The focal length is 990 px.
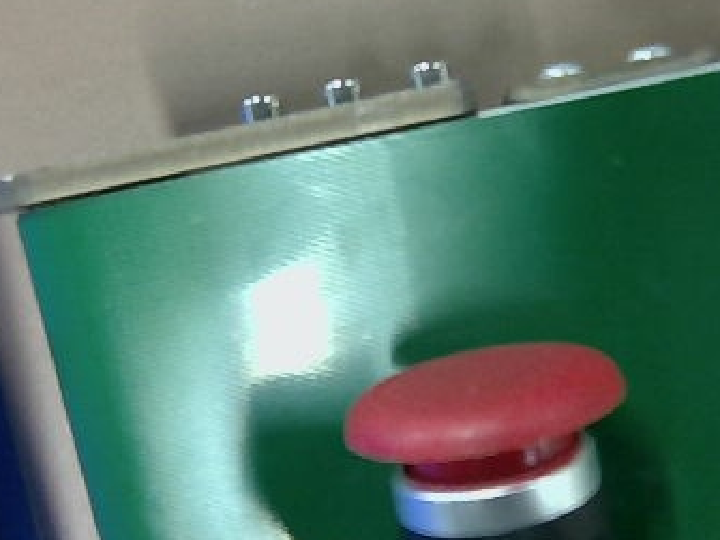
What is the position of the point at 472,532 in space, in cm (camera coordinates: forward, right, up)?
(13.6, 1.6, -3.6)

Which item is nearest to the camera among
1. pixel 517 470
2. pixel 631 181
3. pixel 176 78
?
pixel 517 470

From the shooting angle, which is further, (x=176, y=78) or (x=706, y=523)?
(x=176, y=78)

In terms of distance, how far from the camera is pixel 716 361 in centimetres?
16.1

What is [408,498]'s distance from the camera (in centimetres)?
14.3

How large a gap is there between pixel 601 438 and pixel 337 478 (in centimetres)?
4.5

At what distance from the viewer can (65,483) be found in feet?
0.815

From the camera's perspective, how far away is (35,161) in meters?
0.241

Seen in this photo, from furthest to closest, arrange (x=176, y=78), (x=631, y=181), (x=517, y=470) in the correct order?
(x=176, y=78)
(x=631, y=181)
(x=517, y=470)

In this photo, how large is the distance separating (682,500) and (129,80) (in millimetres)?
153

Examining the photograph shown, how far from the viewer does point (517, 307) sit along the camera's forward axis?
0.537 feet

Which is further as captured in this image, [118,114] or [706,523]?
[118,114]

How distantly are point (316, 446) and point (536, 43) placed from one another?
0.108 metres

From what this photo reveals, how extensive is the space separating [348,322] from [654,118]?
0.197 ft

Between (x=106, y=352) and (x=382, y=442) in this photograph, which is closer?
(x=382, y=442)

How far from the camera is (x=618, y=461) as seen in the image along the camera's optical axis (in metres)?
0.164

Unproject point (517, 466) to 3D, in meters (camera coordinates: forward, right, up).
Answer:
(0.139, 0.022, -0.028)

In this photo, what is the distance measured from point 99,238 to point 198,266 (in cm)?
1.7

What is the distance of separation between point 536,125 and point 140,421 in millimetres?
83

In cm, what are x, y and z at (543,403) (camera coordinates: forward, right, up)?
(13.7, 2.6, -1.9)

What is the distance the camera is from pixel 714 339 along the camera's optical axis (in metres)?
0.160

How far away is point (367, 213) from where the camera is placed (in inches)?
6.44

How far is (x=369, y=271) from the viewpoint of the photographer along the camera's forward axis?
0.541 feet
